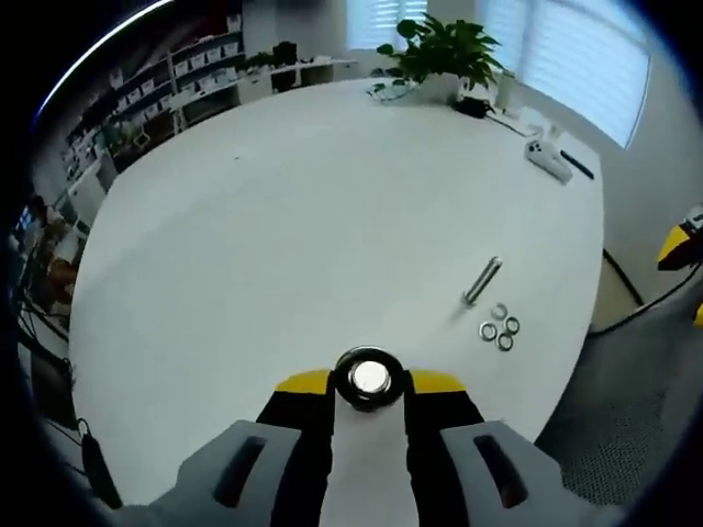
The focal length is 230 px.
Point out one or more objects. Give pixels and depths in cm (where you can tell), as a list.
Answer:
- window blinds (571, 55)
- white table (275, 231): 25.2 cm

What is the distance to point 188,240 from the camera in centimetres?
24.3

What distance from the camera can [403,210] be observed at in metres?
0.28

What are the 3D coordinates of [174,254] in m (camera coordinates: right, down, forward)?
(-0.254, -0.018, 0.230)

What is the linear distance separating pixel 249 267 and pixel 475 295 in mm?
223

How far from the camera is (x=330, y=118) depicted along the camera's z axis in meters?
0.49

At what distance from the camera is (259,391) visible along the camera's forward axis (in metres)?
0.15

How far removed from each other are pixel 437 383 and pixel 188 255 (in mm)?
297

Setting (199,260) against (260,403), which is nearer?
(260,403)

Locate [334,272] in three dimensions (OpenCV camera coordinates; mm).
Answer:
(-30, 5, 220)

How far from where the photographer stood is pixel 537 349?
17.2 cm

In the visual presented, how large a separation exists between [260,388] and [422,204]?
0.884 ft

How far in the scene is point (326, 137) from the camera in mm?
407

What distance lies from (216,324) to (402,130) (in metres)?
0.49

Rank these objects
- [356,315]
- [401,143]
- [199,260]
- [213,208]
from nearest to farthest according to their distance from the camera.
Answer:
[356,315], [199,260], [213,208], [401,143]

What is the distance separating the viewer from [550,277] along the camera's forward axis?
0.22 metres

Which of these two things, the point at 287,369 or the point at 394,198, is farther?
the point at 394,198

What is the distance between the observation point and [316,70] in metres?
2.34
